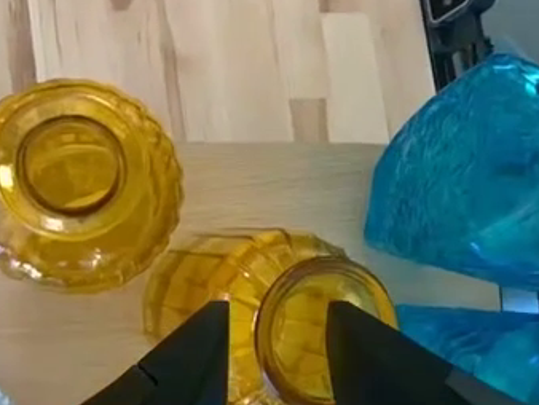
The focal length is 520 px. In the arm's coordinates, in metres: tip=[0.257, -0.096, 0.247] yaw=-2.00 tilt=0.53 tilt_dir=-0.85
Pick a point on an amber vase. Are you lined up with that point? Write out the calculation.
Amber vase: pixel (251, 287)
Where the gripper would land: (282, 323)
Offset right in the image ≈ -0.005 m
Offset up in the image ≈ 0.008 m
Image right, in the arm's axes = (cos(yaw), sin(yaw)) = (cos(-2.00), sin(-2.00)) = (-0.416, -0.909)
Image up, in the arm's axes = (-sin(yaw), cos(yaw)) = (0.909, -0.416)
Move = offset right * image right + offset up * image up = -0.005 * (-0.416, -0.909) + 0.008 * (0.909, -0.416) = (0.009, 0.001) m
Goal = tip + move = (0.257, -0.096) + (0.009, 0.001) = (0.266, -0.095) m
Length of the move = sqrt(0.009^2 + 0.001^2) = 0.009 m
Lined up (within 0.02 m)? 0.009 < 0.02, so yes
